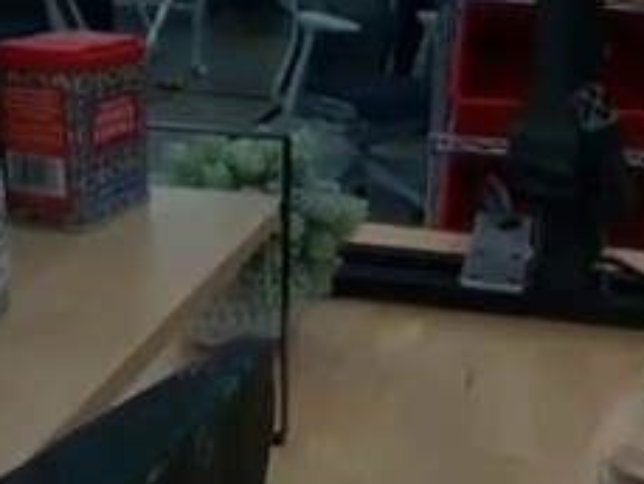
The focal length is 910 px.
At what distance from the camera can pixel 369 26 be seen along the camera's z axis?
347.6 cm

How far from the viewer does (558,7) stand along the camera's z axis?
0.614 m

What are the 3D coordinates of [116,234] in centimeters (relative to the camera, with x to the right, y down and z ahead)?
(-9.0, -0.4, 42.6)

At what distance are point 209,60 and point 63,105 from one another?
4901 millimetres

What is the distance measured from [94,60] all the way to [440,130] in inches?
67.49

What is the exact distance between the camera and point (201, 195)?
1.597ft

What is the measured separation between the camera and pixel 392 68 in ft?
11.557

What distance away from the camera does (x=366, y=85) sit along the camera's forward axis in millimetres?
3365

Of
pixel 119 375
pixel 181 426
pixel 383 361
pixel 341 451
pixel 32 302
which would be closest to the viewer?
pixel 181 426

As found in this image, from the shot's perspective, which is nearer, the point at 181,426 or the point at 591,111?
the point at 181,426

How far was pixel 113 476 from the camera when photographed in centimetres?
7.4

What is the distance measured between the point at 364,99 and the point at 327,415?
2825 mm

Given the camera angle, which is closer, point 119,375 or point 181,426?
point 181,426

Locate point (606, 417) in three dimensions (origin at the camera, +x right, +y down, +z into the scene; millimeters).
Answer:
(180, 111, 559)

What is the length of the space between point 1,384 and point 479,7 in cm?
187.4

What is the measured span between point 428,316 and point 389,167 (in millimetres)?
2688

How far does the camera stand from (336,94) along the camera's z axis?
3378 mm

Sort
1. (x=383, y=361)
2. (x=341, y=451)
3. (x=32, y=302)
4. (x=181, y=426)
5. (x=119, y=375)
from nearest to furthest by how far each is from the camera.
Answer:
(x=181, y=426) → (x=119, y=375) → (x=32, y=302) → (x=341, y=451) → (x=383, y=361)

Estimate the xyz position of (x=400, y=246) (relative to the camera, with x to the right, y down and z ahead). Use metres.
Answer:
(0.070, 0.003, 0.789)

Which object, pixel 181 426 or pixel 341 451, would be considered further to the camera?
pixel 341 451

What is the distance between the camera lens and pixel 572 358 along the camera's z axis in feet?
2.078

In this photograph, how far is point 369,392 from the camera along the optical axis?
58.9cm

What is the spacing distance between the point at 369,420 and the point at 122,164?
0.721ft
